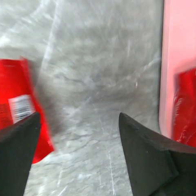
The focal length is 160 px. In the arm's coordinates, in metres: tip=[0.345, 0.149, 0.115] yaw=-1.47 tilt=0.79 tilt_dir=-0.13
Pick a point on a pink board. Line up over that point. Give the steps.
Pink board: pixel (173, 49)
Going straight down, the gripper lands at: (67, 101)
Error right in the image ≈ 0.166 m
Error up in the image ≈ 0.082 m
Image right, in the arm's axes = (cos(yaw), sin(yaw)) = (cos(-1.47), sin(-1.47)) = (0.101, -0.995)
Image up, in the arm's axes = (-sin(yaw), cos(yaw)) = (0.995, 0.101)
Move = error right × image right + error up × image up = 0.166 × (0.101, -0.995) + 0.082 × (0.995, 0.101) = (0.098, -0.157) m
Target = tip + move = (0.345, 0.149) + (0.098, -0.157) = (0.443, -0.008) m
Length of the move = √(0.098² + (-0.157)²) = 0.185 m
Lined up before moving (within 0.02 m)? 0.185 ≥ 0.02, so no
